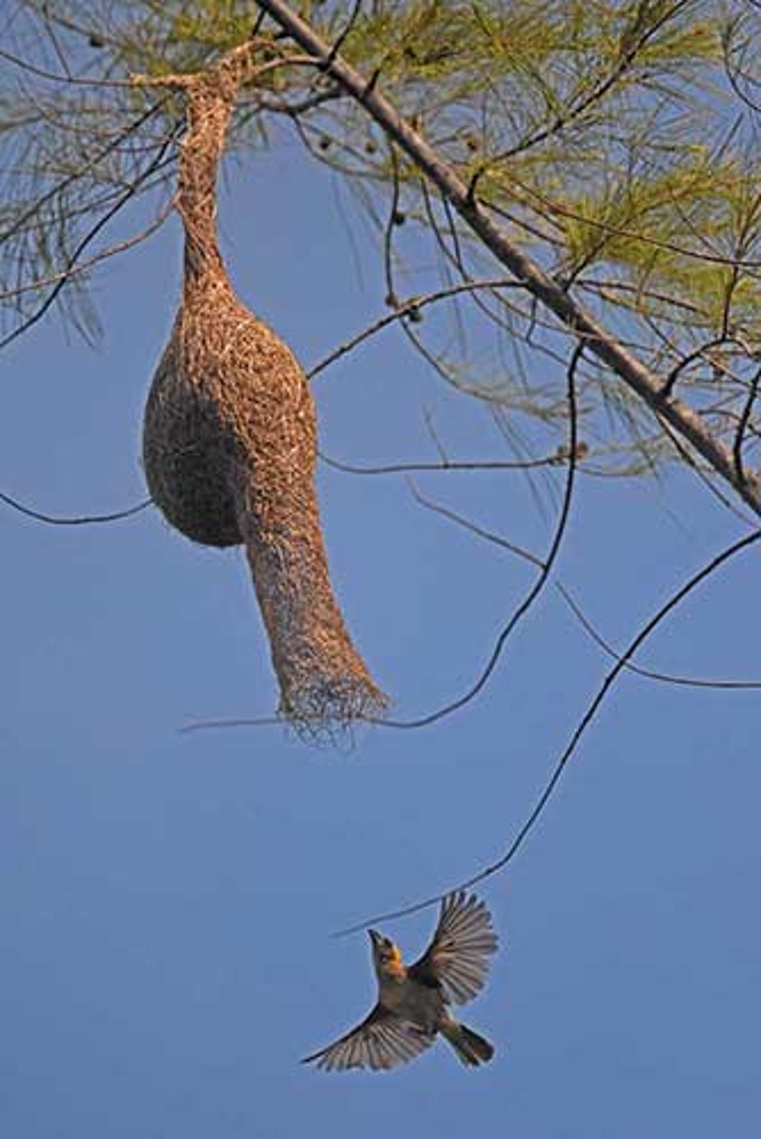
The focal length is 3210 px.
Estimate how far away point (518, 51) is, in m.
2.844
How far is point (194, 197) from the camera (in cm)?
259.8
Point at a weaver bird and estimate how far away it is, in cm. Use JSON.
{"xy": [422, 994], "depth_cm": 271.7}
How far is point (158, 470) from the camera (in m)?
2.623
